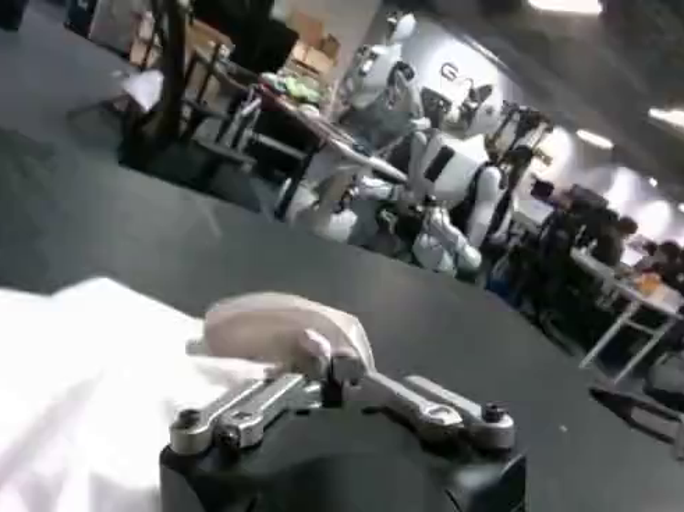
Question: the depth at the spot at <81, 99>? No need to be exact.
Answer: 11 ft.

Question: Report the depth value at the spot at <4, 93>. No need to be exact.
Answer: 9 ft.

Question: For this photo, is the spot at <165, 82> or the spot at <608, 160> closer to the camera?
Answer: The spot at <165, 82>.

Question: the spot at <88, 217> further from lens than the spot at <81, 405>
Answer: Yes.

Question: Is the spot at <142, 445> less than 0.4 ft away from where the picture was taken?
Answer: No.

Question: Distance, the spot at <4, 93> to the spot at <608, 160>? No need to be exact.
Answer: 21 ft.

